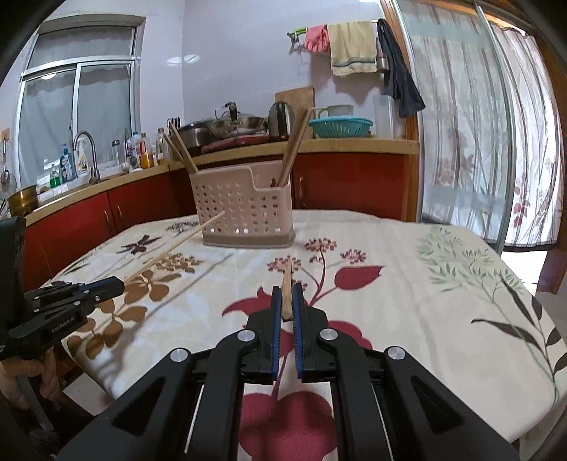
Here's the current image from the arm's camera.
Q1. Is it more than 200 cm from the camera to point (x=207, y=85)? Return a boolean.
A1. False

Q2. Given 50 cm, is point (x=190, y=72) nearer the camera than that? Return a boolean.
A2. False

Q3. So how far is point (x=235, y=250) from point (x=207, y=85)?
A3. Roughly 163.5 cm

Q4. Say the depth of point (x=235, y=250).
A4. Roughly 38.8 cm

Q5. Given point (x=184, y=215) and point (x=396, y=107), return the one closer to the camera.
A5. Point (x=396, y=107)

